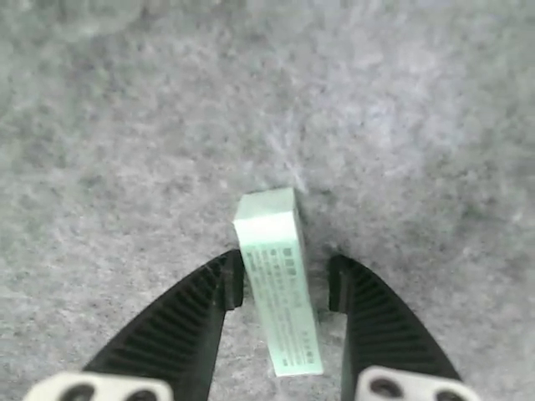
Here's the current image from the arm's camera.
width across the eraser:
18 mm
